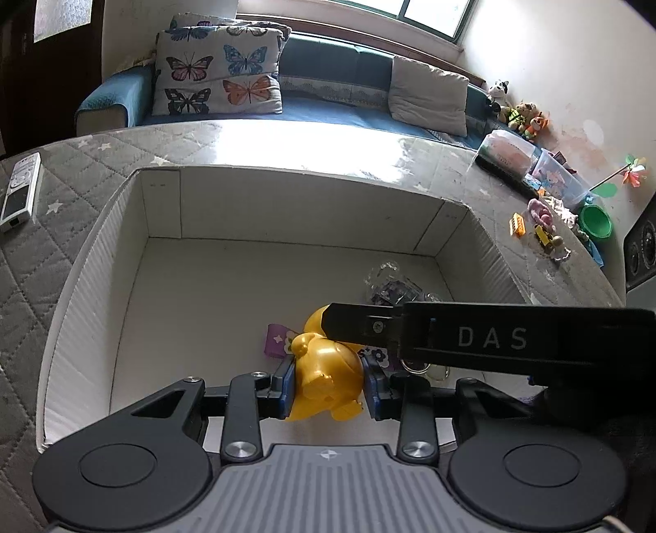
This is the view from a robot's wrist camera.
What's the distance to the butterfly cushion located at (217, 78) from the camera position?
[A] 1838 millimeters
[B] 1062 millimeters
[B]
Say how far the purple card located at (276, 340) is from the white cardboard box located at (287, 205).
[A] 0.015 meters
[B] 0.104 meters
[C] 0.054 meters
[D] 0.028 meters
[B]
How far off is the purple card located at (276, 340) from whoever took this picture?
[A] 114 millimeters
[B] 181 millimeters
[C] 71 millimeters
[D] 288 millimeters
[B]
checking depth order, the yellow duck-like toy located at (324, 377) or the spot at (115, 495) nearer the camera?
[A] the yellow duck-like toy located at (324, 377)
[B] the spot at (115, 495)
[B]
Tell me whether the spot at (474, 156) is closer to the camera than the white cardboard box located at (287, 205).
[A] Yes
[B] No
[B]
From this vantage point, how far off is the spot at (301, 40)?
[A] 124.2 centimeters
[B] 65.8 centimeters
[A]
